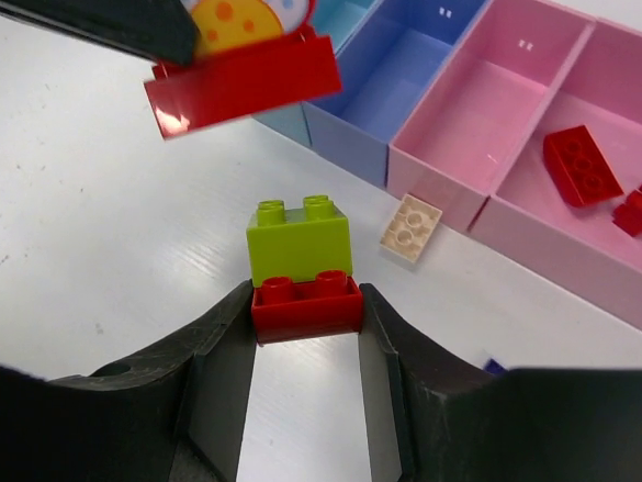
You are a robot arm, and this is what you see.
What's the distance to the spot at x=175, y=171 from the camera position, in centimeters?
around 38.9 cm
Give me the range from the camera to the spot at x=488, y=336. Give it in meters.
around 0.312 m
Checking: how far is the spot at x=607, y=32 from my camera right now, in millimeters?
around 305 mm
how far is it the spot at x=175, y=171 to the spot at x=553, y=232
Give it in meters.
around 0.309 m
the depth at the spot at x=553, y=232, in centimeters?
around 26.5 cm
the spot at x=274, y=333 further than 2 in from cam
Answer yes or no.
yes
